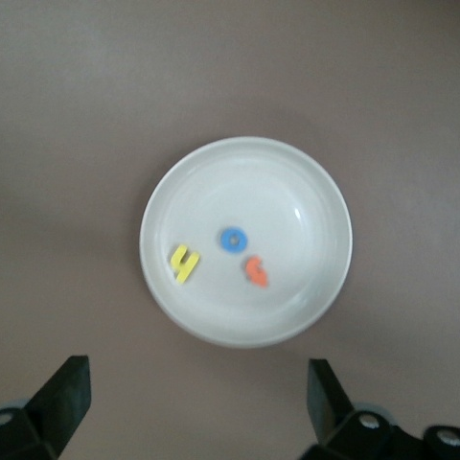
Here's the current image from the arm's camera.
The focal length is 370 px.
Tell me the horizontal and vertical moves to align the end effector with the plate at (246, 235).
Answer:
The move is 0.032 m to the right and 0.033 m up.
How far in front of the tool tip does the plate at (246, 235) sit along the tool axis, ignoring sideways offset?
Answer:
0.204 m ahead.
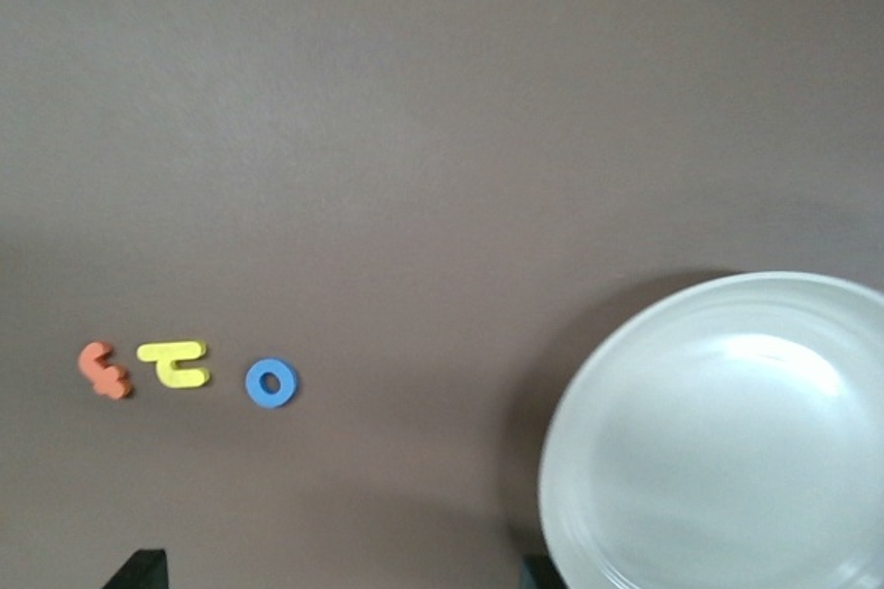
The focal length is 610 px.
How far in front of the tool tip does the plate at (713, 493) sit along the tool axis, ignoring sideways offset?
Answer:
0.130 m ahead.
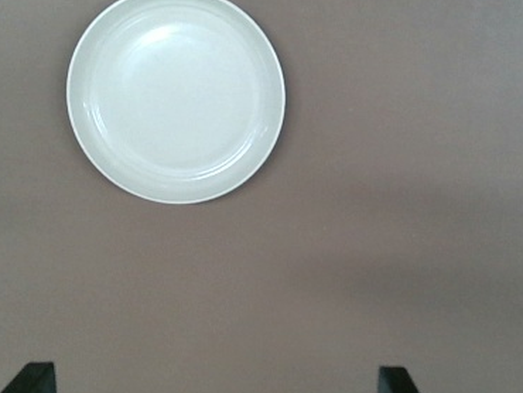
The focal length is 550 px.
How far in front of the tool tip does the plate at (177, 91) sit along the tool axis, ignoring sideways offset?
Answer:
0.368 m ahead.
